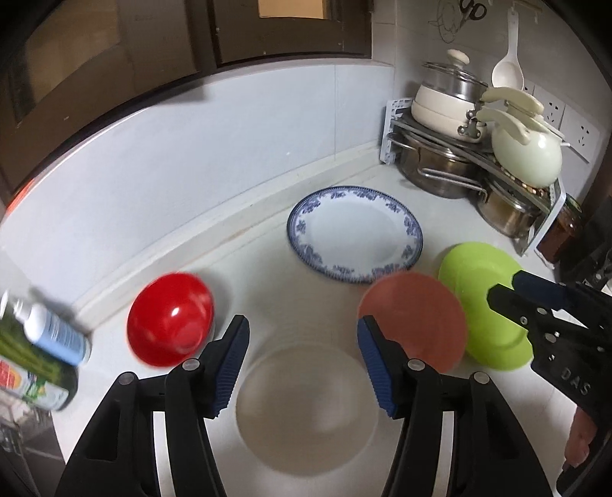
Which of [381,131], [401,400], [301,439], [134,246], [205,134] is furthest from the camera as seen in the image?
[381,131]

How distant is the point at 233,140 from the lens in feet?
0.942

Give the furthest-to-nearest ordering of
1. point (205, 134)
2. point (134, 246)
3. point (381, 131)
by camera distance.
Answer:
point (381, 131) → point (134, 246) → point (205, 134)

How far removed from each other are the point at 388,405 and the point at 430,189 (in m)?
0.479

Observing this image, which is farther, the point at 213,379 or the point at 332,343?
the point at 332,343

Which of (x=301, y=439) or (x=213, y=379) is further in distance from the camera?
(x=301, y=439)

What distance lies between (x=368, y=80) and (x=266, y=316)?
0.455 meters

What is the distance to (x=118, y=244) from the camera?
10.14 inches

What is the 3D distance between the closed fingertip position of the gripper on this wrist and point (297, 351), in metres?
0.099

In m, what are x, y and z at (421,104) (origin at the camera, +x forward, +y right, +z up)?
(0.348, 0.233, 0.305)

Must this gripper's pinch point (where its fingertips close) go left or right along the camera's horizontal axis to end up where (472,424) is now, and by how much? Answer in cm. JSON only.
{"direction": "right", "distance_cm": 5.0}

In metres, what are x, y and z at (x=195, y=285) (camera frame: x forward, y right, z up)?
(0.257, -0.128, -0.032)

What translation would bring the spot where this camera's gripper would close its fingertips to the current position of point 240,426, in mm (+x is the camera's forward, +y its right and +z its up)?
(34, -56, -114)

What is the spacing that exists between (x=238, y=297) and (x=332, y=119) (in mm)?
338

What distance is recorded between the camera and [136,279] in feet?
0.977

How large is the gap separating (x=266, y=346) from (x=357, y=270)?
158mm

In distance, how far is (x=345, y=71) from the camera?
1.003 feet

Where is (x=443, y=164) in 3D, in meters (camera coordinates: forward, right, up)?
(0.373, 0.274, 0.185)

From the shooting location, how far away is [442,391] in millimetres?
62

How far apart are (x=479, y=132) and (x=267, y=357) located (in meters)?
0.506

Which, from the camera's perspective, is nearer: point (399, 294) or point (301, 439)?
point (301, 439)

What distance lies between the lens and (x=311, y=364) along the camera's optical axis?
0.728 ft

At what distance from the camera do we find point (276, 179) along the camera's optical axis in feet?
1.251

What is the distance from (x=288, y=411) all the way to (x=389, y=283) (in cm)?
18.3

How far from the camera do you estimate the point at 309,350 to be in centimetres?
21.4

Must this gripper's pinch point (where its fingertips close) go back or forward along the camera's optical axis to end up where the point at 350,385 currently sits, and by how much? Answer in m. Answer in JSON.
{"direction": "forward", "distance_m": 0.077}

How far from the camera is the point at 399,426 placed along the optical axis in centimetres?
19.1
